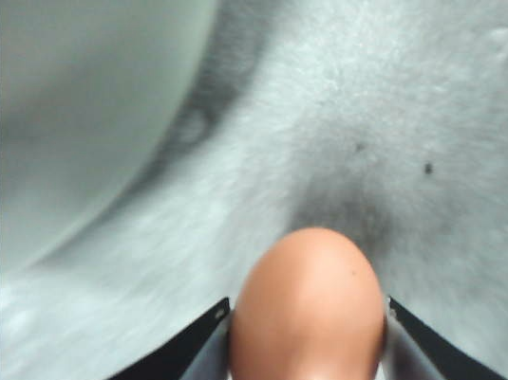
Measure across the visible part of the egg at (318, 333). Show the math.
Physical size ≈ 3.9 cm
Opposite edges: (230, 333), (383, 333)
Apparent size = 383 - 230 = 153 px
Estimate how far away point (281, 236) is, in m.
0.15
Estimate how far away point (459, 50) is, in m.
0.14
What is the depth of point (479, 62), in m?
0.14
